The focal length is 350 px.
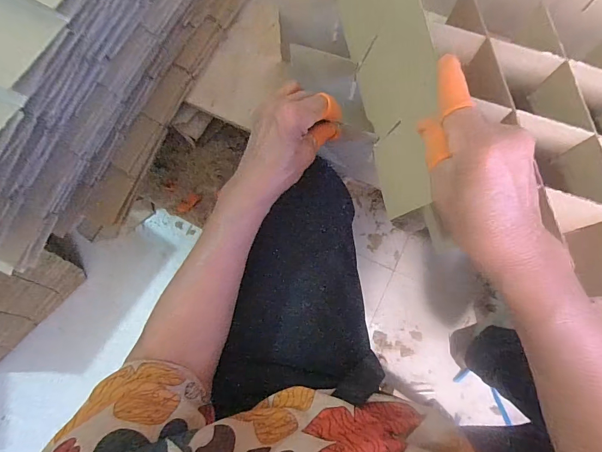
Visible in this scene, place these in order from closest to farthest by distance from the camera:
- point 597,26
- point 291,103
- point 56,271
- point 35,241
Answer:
1. point 291,103
2. point 35,241
3. point 597,26
4. point 56,271

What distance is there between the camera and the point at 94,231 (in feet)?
2.687

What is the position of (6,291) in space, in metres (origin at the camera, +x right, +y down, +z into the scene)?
(-0.581, 0.130, 0.694)

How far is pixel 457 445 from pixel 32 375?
37.76 inches

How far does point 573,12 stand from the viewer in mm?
460

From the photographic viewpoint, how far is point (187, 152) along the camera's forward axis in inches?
23.55

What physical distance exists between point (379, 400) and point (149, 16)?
49.3 centimetres

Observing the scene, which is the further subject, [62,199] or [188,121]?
[188,121]

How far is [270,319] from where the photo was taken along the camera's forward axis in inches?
14.88

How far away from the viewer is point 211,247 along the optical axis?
0.329m

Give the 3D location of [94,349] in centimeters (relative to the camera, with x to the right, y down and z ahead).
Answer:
(-55.5, 33.2, 93.6)

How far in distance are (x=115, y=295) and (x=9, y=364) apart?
0.258m

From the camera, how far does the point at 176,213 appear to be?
1.997 feet

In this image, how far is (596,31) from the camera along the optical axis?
465 millimetres

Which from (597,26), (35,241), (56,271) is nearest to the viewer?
(35,241)

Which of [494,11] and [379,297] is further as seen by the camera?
[379,297]

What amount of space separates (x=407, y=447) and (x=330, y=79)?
0.380 metres

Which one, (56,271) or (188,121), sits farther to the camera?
(56,271)

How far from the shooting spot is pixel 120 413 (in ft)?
0.785

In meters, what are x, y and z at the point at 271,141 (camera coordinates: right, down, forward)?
(-0.026, -0.074, 0.319)

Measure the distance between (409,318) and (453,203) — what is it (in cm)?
61.1

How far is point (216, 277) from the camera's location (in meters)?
0.325

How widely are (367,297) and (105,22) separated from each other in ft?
2.180
